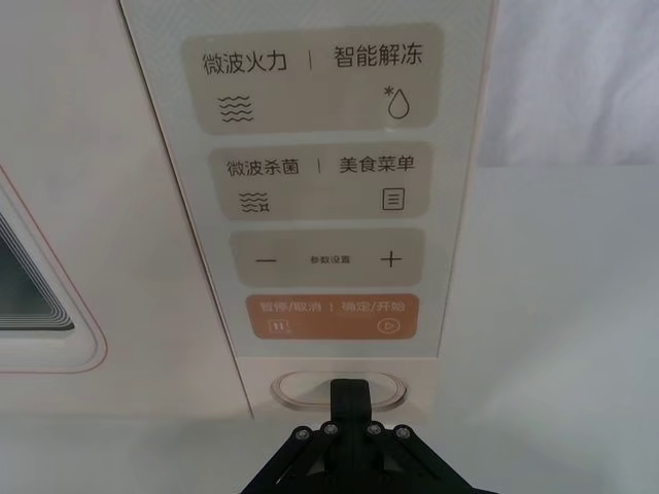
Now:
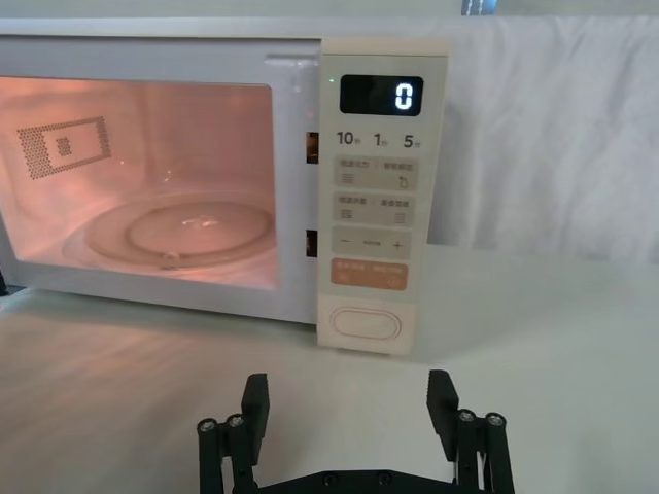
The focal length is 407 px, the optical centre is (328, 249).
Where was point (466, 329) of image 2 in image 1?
[505, 328]
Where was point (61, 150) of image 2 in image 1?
out of view
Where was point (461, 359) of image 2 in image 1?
[509, 398]
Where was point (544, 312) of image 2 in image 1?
[614, 273]
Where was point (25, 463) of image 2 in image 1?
out of view
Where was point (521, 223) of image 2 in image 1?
[543, 123]
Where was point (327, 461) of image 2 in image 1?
out of view
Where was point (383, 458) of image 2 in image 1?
out of view
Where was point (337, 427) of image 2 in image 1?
out of view
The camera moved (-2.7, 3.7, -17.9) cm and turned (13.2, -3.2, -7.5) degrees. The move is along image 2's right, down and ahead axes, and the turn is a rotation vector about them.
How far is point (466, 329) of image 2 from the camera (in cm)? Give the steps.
In image 1: (505, 328)
Lens distortion: small
With the camera's turn undone = (505, 328) rotated by (-13.2, 3.2, 7.5) degrees = (529, 463)
Shift in y = 463 - 329 = 134 px
Pixels from centre = 463 - 249 = 214 px
Depth = (focal length * move down - pixels from centre * move ahead) / shift = (407 * 3.7 - 214 * (-17.9)) / 134 = (1505.9 - (-3830.6)) / 134 = 5336.5 / 134 = 39.8 cm
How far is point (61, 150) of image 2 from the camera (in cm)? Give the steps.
In image 1: out of view, so can't triangulate
Depth by eye ≈ 47.1 cm
